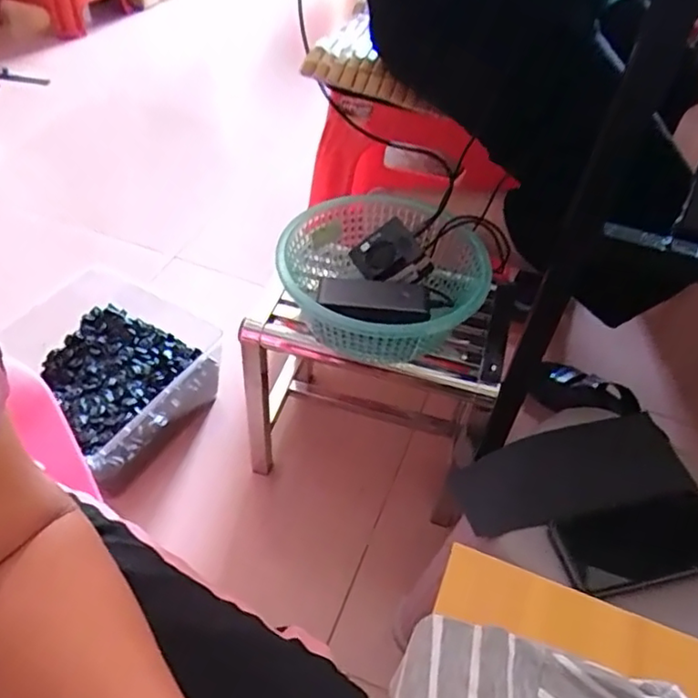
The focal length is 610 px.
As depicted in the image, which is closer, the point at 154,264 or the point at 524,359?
the point at 524,359

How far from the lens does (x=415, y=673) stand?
0.299 m

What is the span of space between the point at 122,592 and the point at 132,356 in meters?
0.777

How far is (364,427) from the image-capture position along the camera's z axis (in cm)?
94.9

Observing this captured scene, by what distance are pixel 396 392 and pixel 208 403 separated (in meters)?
0.322

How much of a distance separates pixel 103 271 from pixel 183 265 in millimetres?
208

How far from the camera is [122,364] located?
0.994 metres

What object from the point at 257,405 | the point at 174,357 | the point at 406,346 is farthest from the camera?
the point at 174,357

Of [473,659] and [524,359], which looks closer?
[473,659]

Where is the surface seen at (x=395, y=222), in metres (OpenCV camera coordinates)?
(0.061, -0.163, 0.785)

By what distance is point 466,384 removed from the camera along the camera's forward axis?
2.300ft

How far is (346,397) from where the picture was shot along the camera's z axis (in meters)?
0.956

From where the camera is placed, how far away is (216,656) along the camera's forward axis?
30.5 centimetres

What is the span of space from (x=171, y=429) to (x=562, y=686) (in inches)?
32.16

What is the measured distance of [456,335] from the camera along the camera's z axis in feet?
2.527

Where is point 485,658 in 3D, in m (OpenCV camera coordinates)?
(0.068, 0.154, 0.303)

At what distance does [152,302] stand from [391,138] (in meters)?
0.481

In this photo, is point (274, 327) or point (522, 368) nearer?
point (274, 327)

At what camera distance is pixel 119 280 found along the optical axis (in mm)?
1060

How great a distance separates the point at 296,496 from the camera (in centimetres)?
98.6

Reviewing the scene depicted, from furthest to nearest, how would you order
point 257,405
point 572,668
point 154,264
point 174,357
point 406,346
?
point 154,264 → point 174,357 → point 257,405 → point 406,346 → point 572,668

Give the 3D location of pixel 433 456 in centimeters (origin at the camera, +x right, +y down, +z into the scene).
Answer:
(12.7, 16.2, 91.9)

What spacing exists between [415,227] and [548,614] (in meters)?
0.538
